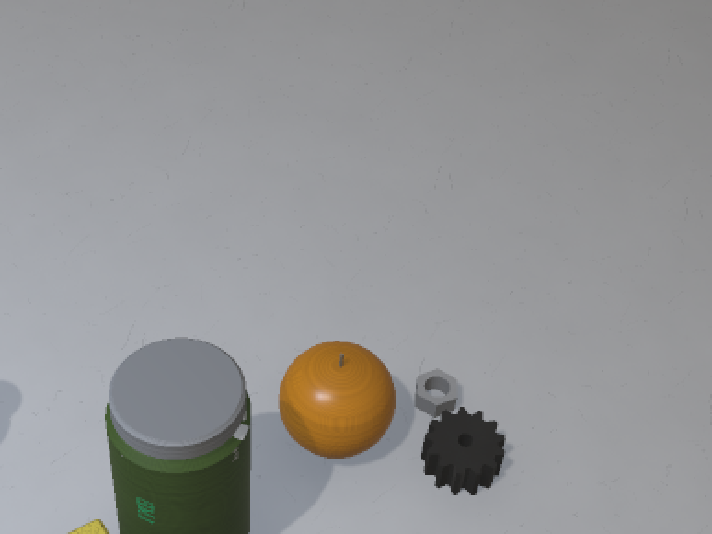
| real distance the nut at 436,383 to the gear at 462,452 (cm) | 6.7 |
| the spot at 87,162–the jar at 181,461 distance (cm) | 38.0 |
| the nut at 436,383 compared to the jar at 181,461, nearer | jar |
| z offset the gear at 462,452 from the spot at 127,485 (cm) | 11.3 |
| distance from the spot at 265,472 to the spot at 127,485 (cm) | 13.6 |
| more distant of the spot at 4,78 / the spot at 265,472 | spot at 4,78 |
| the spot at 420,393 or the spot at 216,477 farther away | spot at 420,393 |
